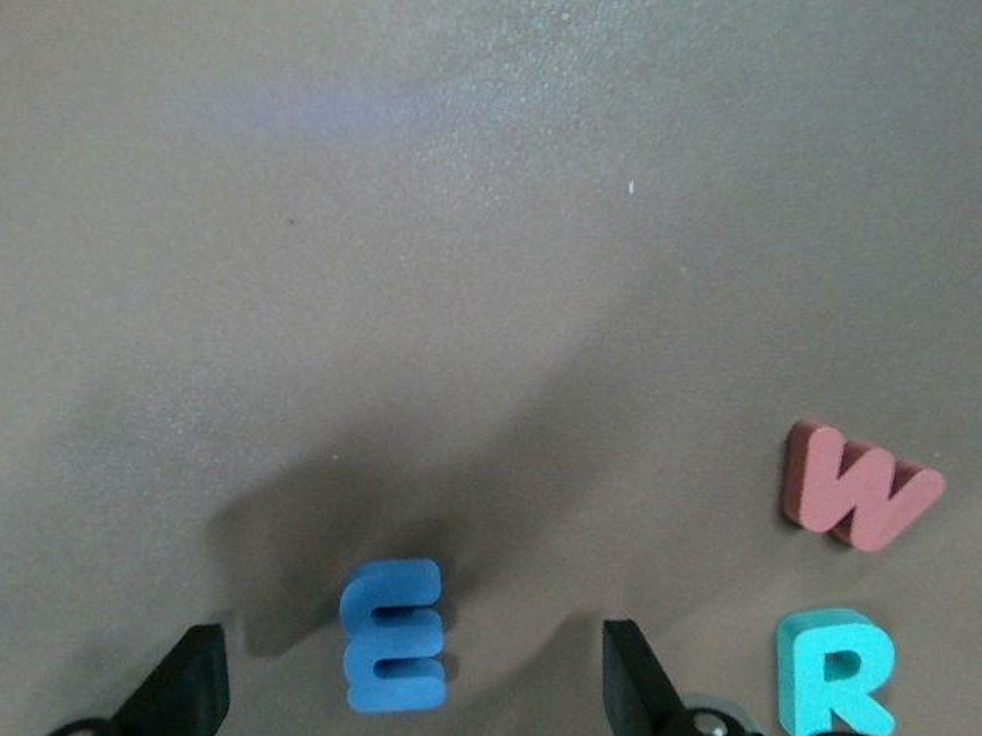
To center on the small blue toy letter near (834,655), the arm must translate right.
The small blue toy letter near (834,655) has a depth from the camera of 163 millimetres.
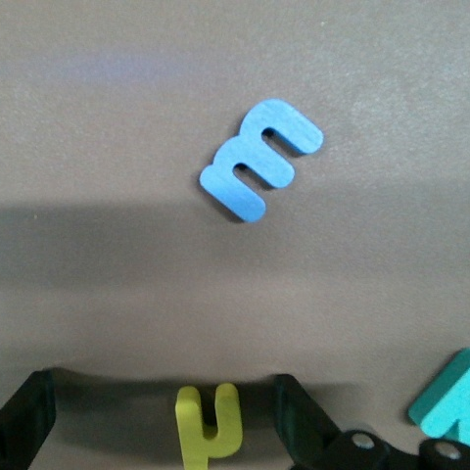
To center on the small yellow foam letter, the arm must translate right.
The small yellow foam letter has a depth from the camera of 136 millimetres.
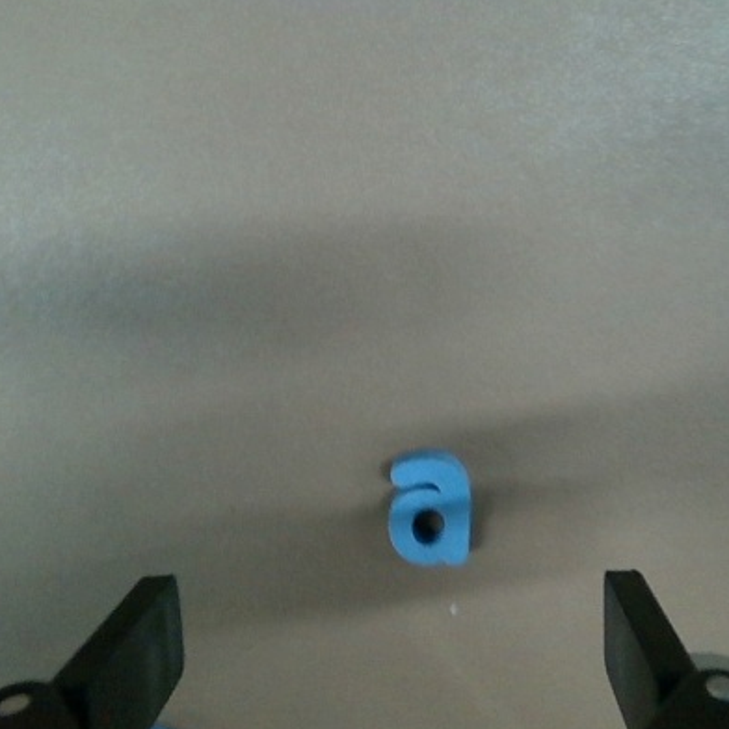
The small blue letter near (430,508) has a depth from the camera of 209 millimetres.
